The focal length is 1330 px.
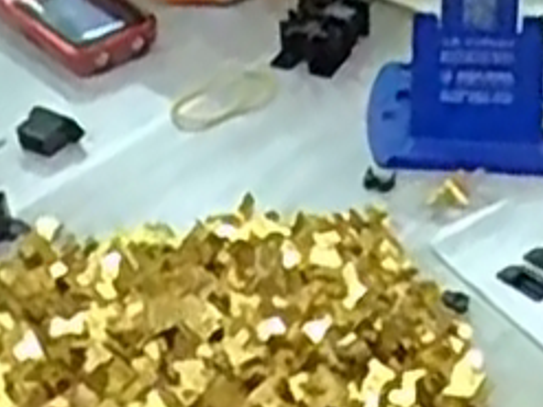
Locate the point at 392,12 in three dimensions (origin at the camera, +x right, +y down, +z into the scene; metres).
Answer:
(0.064, -0.101, 0.696)

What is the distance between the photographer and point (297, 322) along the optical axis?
1.504 ft

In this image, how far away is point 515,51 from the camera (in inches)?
22.80

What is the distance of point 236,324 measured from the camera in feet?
1.472

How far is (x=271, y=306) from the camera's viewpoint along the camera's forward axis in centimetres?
46.0

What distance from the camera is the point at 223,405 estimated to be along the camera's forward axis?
41.5 cm

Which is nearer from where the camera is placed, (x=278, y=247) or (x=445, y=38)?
(x=278, y=247)

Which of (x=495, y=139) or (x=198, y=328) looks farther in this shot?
(x=495, y=139)

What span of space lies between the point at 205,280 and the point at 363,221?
0.090 m

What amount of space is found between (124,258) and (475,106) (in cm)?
17.9

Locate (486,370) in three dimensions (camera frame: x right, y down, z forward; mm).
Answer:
(78, 61, 478)

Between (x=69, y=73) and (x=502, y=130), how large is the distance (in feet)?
0.723

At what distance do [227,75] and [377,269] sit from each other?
184 mm

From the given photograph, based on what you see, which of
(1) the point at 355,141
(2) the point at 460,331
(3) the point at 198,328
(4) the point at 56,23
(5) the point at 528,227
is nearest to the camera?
(3) the point at 198,328

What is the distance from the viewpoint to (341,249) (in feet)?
1.684

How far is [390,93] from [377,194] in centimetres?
7.5

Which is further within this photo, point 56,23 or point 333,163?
point 56,23

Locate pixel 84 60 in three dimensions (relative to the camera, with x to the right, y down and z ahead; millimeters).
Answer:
(-92, -71, 668)

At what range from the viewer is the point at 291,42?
66.6 centimetres

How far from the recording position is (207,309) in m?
0.454

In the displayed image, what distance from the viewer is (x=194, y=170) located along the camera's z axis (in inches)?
23.57

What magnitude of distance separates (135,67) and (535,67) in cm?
20.1

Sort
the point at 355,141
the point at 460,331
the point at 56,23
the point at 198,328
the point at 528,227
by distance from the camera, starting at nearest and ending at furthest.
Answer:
1. the point at 198,328
2. the point at 460,331
3. the point at 528,227
4. the point at 355,141
5. the point at 56,23
